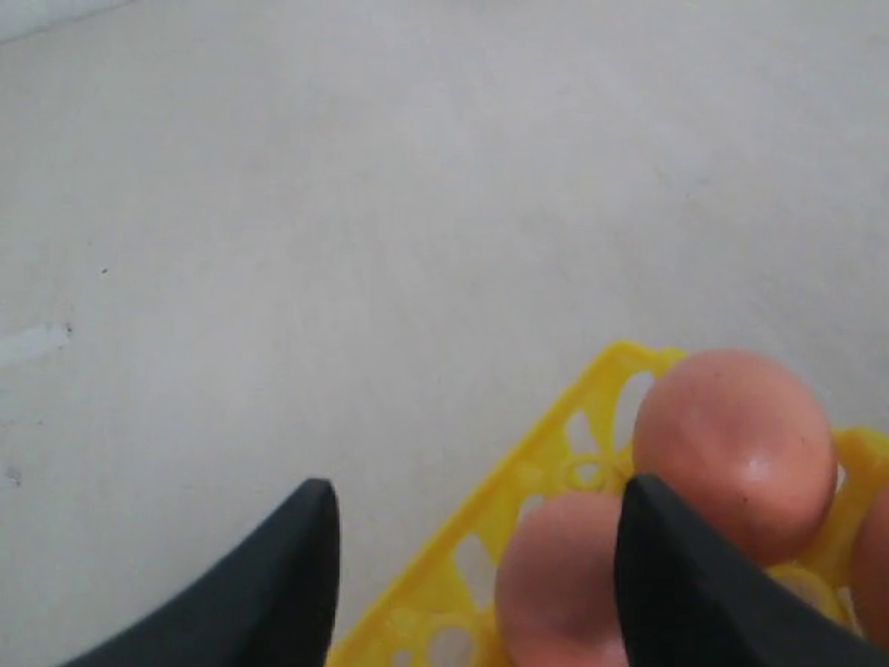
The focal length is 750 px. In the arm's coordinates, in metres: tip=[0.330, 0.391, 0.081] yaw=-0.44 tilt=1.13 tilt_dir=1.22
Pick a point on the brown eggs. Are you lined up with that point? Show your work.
Brown eggs: pixel (562, 605)
Where the gripper would land if lowered straight down: (495, 621)
Gap right in the picture ~ 0.012 m
Gap up in the picture ~ 0.000 m
Picture right, in the arm's axes = (cos(yaw), sin(yaw)) = (cos(-0.44), sin(-0.44)) = (0.905, -0.426)
Picture up, in the arm's axes = (-sin(yaw), cos(yaw)) = (0.426, 0.905)
Move = gap right * picture right + gap up * picture up = 0.012 * (0.905, -0.426) + 0.000 * (0.426, 0.905) = (0.011, -0.005) m
Target = tip + move = (0.330, 0.391) + (0.011, -0.005) = (0.341, 0.386) m
Distance to move = sqrt(0.011**2 + (-0.005)**2) = 0.012 m
Lined up (within 0.02 m)? 0.012 < 0.02, so yes
